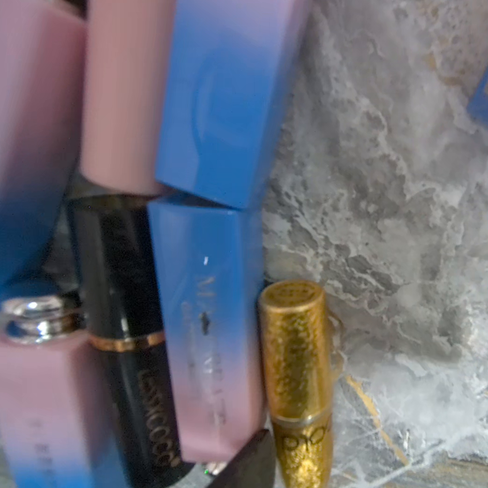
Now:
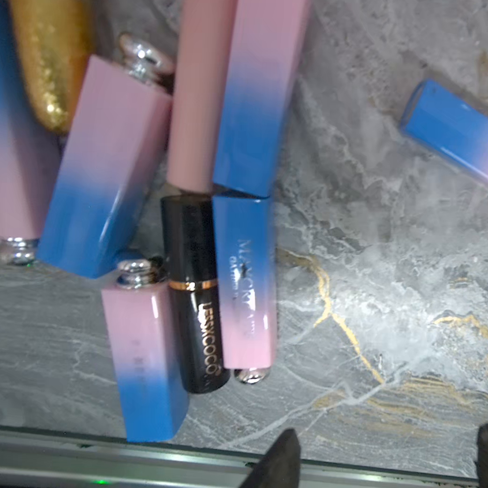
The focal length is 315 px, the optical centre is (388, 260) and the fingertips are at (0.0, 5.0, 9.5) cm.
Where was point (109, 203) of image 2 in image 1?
out of view
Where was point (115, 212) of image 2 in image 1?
out of view
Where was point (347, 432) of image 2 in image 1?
out of view
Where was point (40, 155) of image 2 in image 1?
out of view
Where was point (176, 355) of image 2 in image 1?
[108, 439]
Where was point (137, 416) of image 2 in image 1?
out of view
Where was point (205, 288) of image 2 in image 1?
[146, 345]
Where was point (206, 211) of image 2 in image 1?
[142, 226]
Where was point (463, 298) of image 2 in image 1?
out of view
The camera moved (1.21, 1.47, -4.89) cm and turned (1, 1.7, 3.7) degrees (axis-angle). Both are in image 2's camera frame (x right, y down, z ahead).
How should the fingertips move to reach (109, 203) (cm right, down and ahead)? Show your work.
Match in image 1: out of view, so can't triangulate
Estimated depth ≈ 10.8 cm
Right of the camera = (x − centre x) × depth / focal length = (109 − 388) × 10.8 / 315 = -9.6 cm
Down from the camera = (y − centre y) × depth / focal length = (203 − 260) × 10.8 / 315 = -2.0 cm
Offset = (right, down, depth) − fingertips = (-9.6, -2.0, 10.8) − (0.0, 5.0, 9.5) = (-9.6, -7.0, 1.3) cm
Is that point where the fingertips would close? no
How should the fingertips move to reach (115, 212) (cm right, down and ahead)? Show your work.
Match in image 1: out of view, so can't triangulate
Estimated depth ≈ 11.0 cm
Right of the camera = (x − centre x) × depth / focal length = (115 − 388) × 11.0 / 315 = -9.5 cm
Down from the camera = (y − centre y) × depth / focal length = (212 − 260) × 11.0 / 315 = -1.7 cm
Offset = (right, down, depth) − fingertips = (-9.5, -1.7, 11.0) − (0.0, 5.0, 9.5) = (-9.5, -6.7, 1.5) cm
Is that point where the fingertips would close? no
